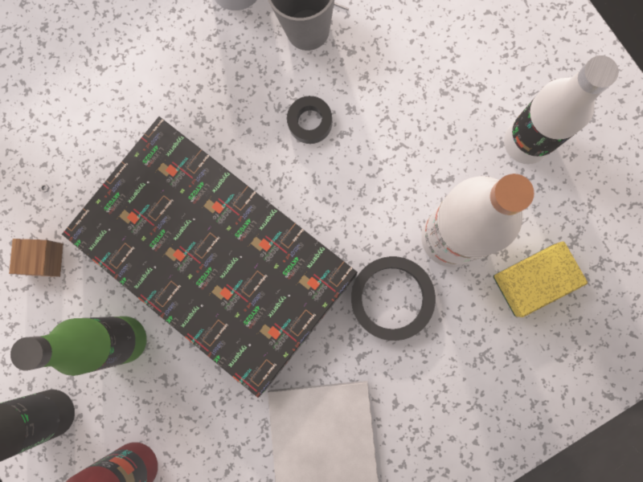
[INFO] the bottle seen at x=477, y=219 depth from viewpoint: 53.2 centimetres
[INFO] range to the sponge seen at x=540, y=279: 71.9 centimetres
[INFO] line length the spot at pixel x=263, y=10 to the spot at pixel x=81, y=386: 54.7 centimetres
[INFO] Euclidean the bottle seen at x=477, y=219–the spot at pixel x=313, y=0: 41.1 centimetres
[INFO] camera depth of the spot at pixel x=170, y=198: 72.8 centimetres
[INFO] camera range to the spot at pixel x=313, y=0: 77.9 centimetres
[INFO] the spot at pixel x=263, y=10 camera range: 80.9 centimetres
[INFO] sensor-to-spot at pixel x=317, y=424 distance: 72.7 centimetres
